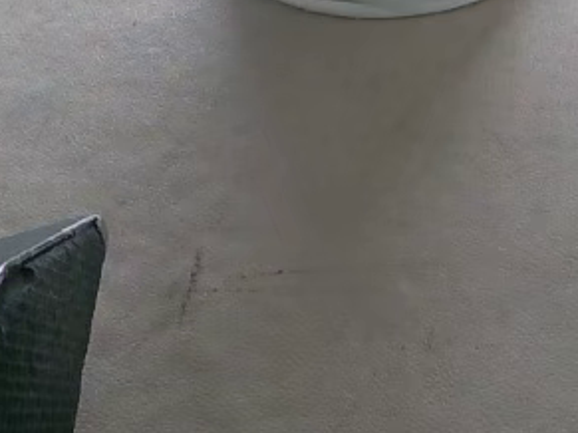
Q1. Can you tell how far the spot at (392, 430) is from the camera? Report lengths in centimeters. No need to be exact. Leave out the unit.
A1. 10

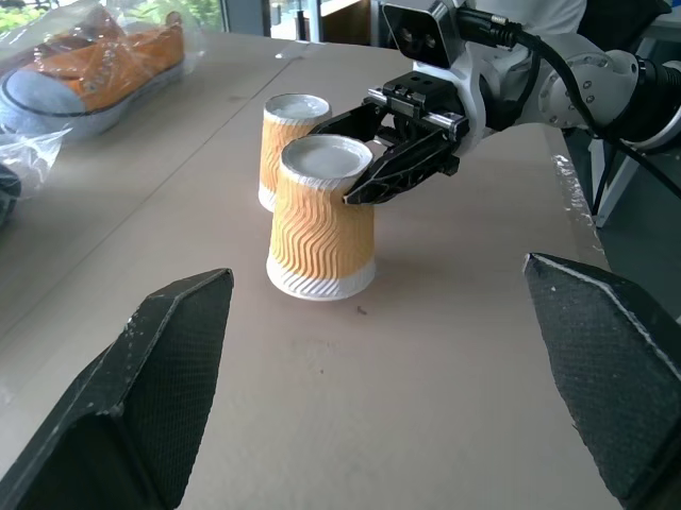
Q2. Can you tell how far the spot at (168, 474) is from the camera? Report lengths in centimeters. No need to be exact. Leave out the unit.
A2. 7

